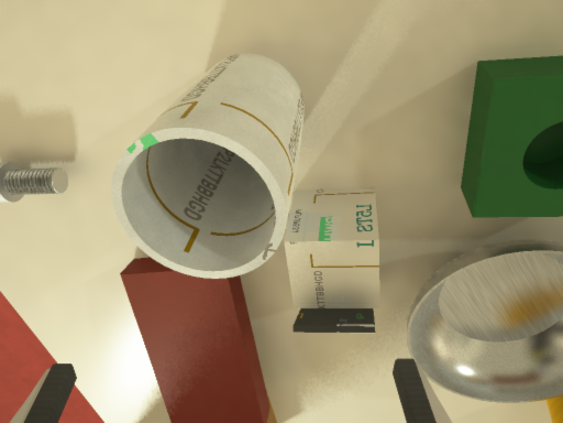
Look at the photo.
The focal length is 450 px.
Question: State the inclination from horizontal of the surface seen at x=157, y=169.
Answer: 89°

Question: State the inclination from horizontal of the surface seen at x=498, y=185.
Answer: 0°

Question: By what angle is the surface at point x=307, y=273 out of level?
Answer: 0°

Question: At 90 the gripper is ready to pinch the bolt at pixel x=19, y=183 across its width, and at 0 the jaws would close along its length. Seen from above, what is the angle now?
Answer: 7°

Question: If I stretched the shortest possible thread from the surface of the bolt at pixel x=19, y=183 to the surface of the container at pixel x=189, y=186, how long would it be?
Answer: 94 mm

